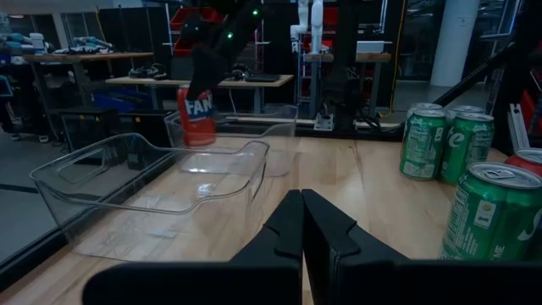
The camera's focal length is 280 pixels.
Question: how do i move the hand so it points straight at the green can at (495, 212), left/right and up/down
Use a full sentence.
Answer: To center the green can at (495, 212) on the tool axis, the gripper moves 0.187 m to the right and 0.073 m down.

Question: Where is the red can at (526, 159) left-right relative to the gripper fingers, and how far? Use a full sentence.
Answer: The lateral move that lines the hand up with the red can at (526, 159) is 0.262 m to the right.

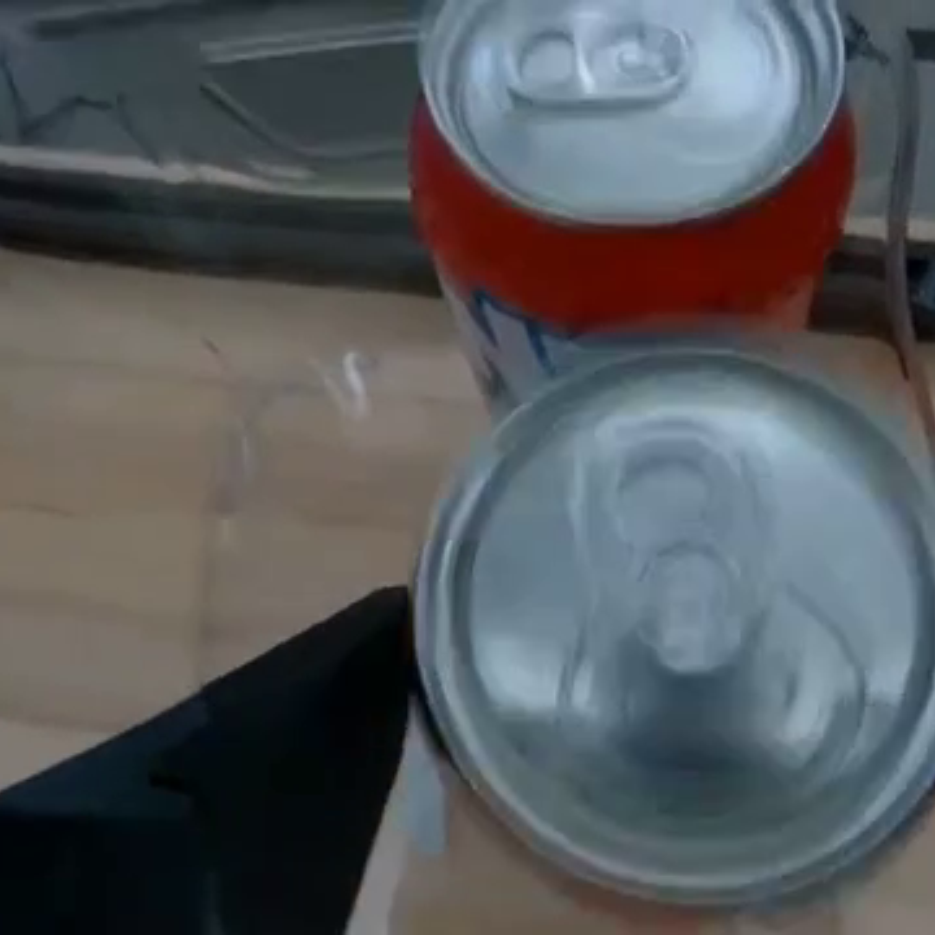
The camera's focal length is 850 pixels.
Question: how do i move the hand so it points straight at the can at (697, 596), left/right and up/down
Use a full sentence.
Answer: To center the can at (697, 596) on the tool axis, the gripper moves 0.001 m to the right and 0.015 m up.

